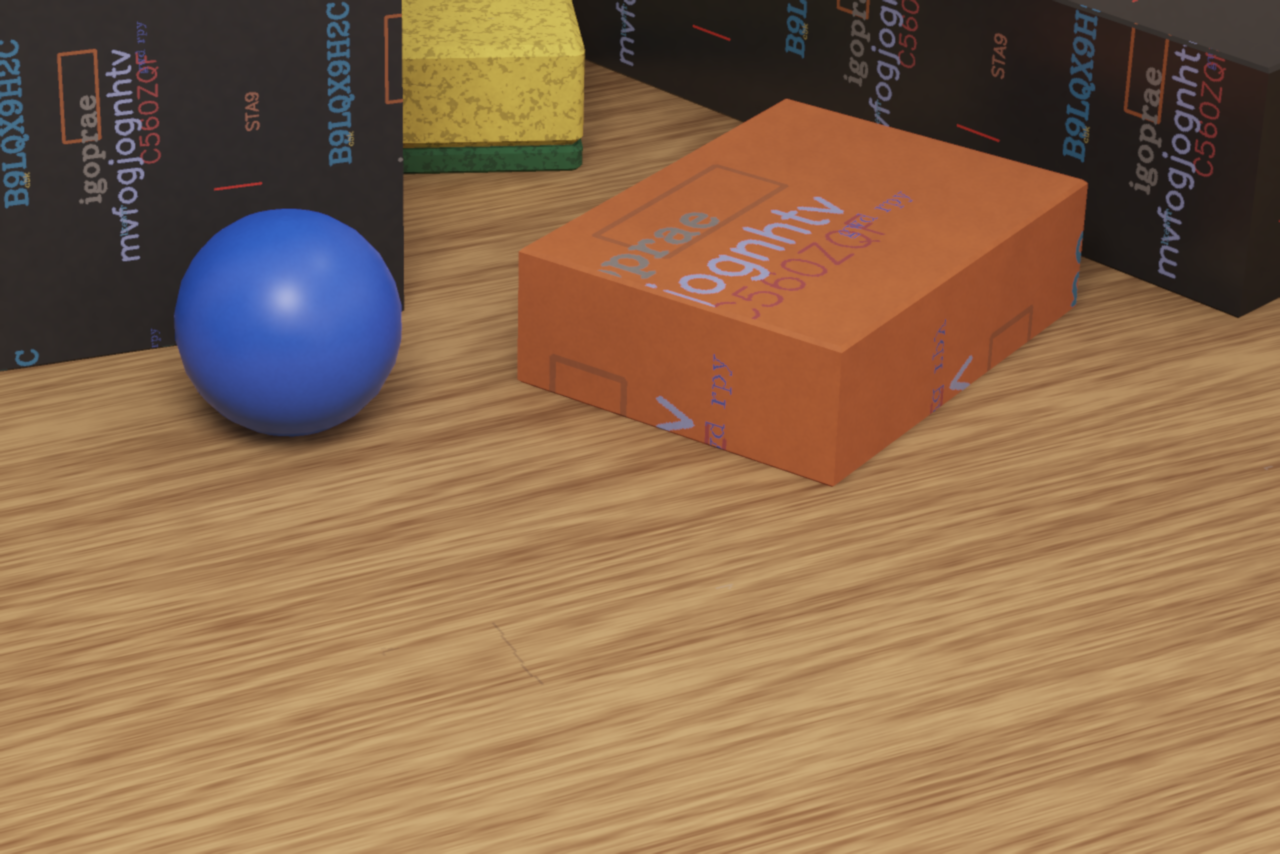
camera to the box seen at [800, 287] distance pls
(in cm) 63.3cm
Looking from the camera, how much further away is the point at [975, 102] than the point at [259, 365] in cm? 11.3cm
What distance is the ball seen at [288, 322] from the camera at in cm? 61.1cm
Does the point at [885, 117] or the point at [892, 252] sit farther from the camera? The point at [885, 117]
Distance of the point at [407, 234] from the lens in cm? 72.0cm
